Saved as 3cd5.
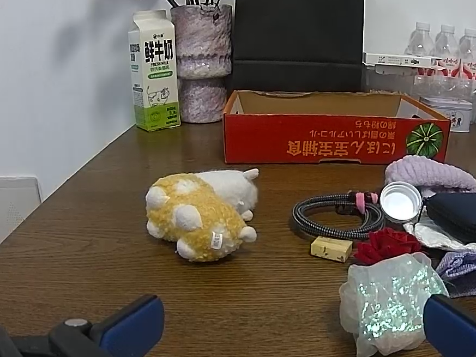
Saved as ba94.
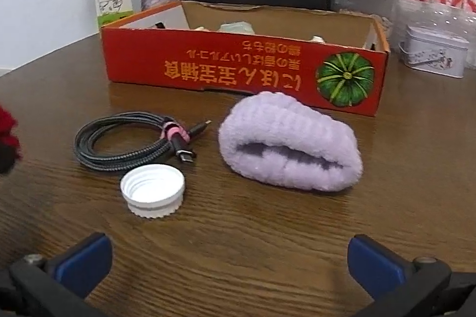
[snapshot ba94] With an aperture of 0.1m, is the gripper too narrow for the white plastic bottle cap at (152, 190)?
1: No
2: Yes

1

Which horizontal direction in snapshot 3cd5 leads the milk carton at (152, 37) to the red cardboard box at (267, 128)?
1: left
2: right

2

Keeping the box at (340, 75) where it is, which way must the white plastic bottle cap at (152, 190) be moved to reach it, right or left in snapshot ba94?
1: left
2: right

2

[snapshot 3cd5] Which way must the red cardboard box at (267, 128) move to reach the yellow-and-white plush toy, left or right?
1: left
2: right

1

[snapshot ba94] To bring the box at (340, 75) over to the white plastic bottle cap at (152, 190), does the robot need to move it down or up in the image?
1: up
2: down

2

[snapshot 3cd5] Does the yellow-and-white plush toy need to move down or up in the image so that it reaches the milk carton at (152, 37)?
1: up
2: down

1

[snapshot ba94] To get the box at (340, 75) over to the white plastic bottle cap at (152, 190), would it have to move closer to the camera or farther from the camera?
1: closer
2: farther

1

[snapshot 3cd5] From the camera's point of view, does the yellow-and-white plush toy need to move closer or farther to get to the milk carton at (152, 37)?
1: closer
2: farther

2

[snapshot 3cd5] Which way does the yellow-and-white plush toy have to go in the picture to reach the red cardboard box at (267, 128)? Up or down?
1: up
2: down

1

